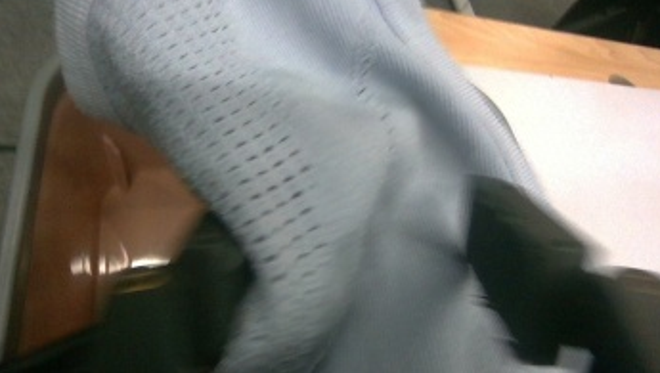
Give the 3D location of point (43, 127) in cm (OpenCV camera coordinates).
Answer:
(-9.1, -1.9, 13.1)

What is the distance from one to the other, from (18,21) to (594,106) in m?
1.164

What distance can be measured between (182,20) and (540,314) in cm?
9.0

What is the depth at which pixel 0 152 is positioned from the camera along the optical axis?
0.808 m

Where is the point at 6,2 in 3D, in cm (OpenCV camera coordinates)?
(-75.8, -43.1, 96.9)

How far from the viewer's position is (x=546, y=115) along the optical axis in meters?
0.370

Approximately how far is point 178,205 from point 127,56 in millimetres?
140

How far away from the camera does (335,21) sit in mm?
106

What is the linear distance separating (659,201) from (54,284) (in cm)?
44.3

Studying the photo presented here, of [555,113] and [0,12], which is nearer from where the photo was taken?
[555,113]

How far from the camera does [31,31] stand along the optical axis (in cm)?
95.5

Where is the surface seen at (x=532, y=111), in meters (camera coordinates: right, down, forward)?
(0.178, -0.065, 0.365)

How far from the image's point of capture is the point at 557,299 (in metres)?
0.070

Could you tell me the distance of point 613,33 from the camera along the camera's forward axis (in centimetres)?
140.9

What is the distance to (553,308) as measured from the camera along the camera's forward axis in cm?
7.1

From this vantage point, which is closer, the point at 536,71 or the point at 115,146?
the point at 115,146

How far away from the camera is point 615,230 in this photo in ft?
1.065

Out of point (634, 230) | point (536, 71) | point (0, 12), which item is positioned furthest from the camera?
point (0, 12)

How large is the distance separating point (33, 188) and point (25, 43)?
1064 millimetres

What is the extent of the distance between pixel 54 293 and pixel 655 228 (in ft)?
1.368

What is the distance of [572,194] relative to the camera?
330mm

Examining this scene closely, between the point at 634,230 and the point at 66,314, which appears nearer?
the point at 66,314

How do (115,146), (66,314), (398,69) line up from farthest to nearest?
(115,146)
(66,314)
(398,69)
